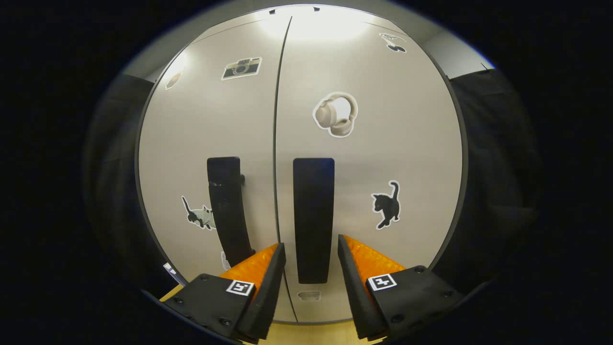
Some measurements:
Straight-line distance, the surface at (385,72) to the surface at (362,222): 23.1 centimetres.
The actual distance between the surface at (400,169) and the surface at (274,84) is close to 19.3 centimetres.
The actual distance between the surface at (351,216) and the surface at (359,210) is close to 1.2 centimetres.
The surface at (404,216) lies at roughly 16.1 centimetres from the camera.
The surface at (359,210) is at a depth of 16.1 centimetres.
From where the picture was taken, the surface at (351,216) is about 16.2 centimetres away.
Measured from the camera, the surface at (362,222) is 16.2 centimetres away.
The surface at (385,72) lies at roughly 14.6 centimetres from the camera.
